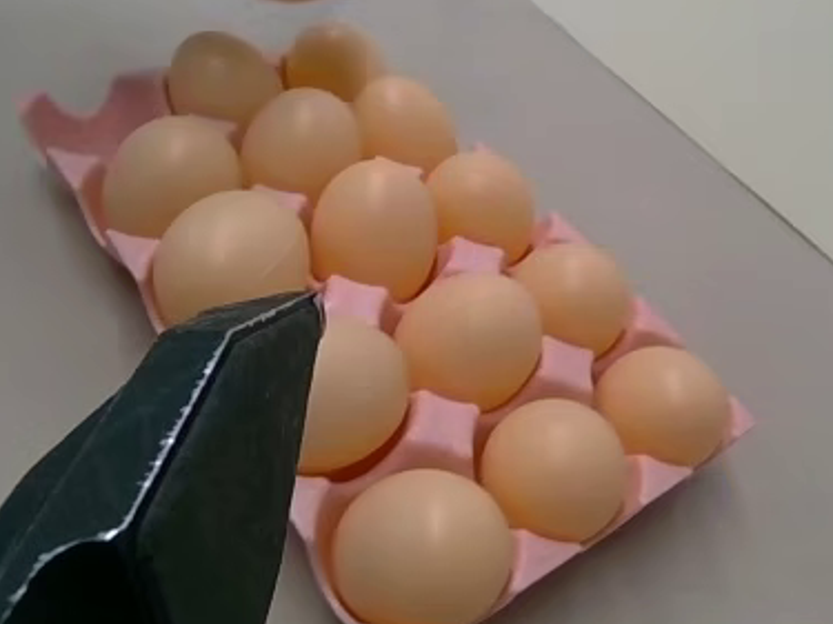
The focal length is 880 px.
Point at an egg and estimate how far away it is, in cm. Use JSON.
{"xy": [423, 545], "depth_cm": 20.1}
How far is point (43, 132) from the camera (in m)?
0.297
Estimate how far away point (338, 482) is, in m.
0.221
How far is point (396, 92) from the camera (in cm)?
32.1
